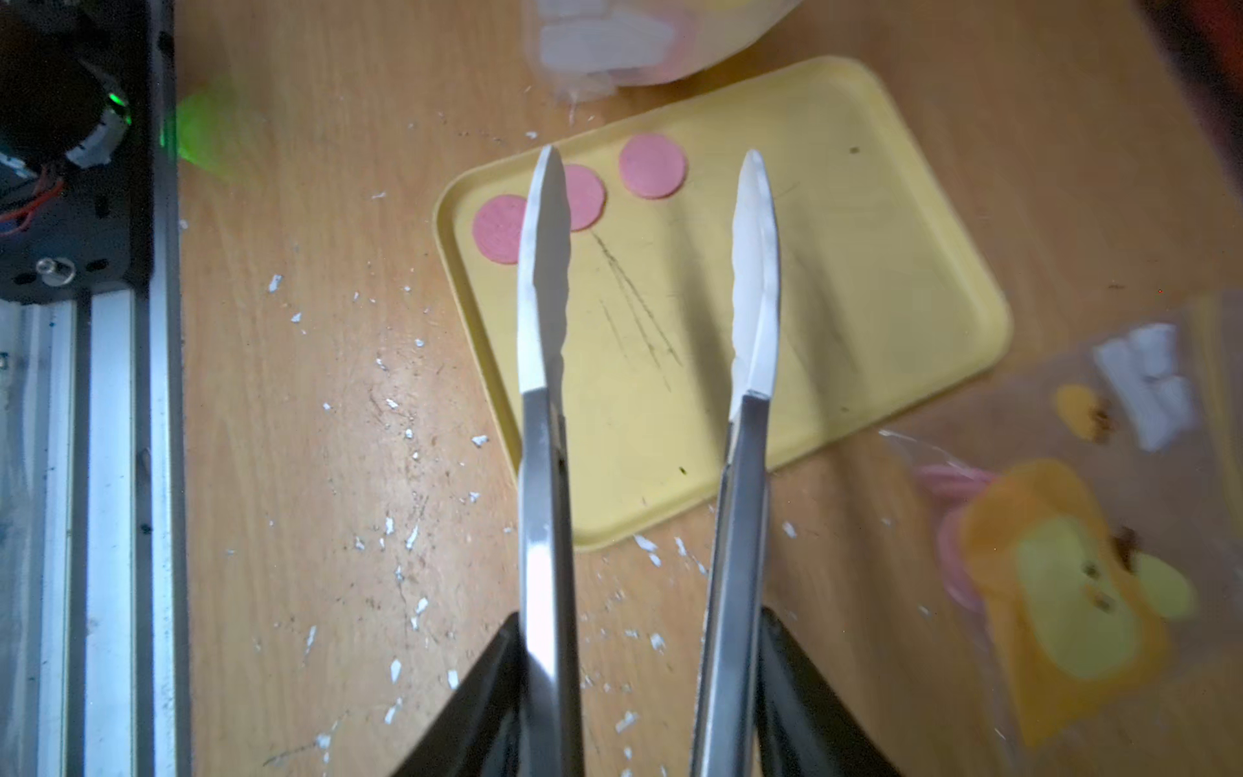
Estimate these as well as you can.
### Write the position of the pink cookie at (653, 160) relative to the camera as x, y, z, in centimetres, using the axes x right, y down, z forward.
(1.6, -13.6, 28.3)

